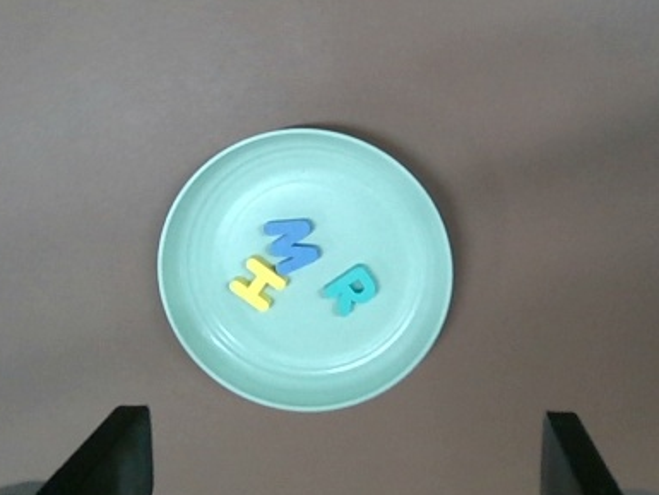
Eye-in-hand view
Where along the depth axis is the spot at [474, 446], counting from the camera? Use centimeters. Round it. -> 51 centimeters.
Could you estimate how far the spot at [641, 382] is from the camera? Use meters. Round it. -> 0.48 meters.
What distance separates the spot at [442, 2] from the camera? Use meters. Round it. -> 0.42 meters.
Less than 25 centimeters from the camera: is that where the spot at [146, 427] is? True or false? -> True.
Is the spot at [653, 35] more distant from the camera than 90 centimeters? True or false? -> False.
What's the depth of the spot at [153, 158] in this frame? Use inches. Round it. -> 18 inches.
